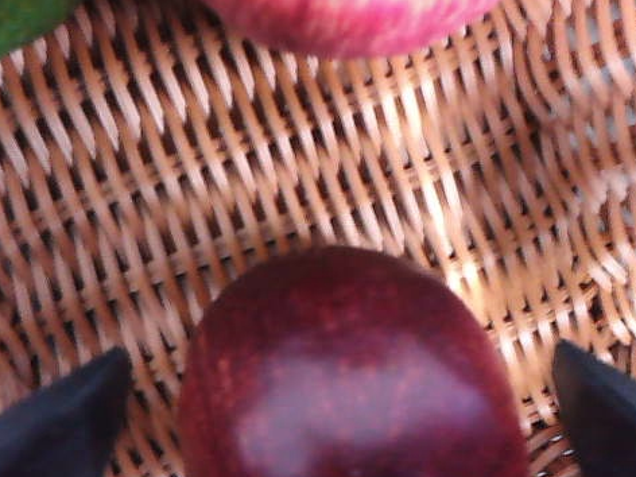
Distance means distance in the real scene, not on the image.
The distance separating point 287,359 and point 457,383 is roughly three centimetres.
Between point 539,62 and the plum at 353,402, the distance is nine centimetres.
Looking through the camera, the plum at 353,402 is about nine centimetres away.
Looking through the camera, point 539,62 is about fourteen centimetres away.
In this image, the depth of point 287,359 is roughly ten centimetres.
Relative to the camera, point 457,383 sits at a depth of nine centimetres.
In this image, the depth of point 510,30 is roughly fourteen centimetres.
